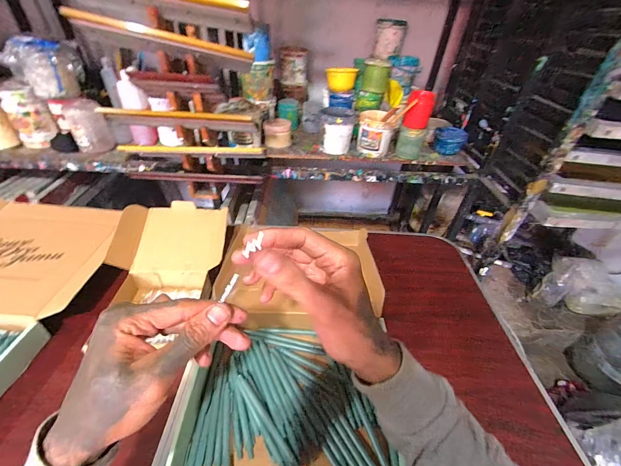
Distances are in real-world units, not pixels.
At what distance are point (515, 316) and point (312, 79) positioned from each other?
4.604 feet

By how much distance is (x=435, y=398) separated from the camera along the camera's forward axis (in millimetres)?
226

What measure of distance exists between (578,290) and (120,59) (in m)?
1.87

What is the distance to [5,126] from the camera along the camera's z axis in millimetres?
812

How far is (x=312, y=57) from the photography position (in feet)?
3.96

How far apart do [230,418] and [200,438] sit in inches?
1.68

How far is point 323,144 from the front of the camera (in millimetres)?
944

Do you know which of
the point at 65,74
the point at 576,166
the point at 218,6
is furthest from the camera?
the point at 65,74

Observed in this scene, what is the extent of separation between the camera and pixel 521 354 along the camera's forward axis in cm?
51.0

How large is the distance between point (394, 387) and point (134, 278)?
533 mm

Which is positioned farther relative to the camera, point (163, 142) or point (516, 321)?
point (516, 321)

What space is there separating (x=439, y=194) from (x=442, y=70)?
0.52 meters

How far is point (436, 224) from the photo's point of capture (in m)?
1.27

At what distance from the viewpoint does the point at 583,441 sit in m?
0.70

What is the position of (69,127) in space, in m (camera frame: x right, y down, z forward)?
(-0.717, -0.315, 0.820)

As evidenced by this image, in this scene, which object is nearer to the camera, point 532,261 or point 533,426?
point 533,426

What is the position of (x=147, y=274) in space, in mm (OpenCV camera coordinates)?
(-331, 85, 561)

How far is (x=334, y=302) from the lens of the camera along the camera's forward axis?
20.0cm

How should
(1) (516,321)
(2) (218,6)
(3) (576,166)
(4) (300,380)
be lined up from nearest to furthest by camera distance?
(4) (300,380) < (2) (218,6) < (3) (576,166) < (1) (516,321)

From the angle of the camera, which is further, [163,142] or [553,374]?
[553,374]

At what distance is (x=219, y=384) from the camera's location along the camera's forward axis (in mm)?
431

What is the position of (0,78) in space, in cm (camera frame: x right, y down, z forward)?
(-92.4, -46.0, 82.2)

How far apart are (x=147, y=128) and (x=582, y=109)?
112.9 centimetres
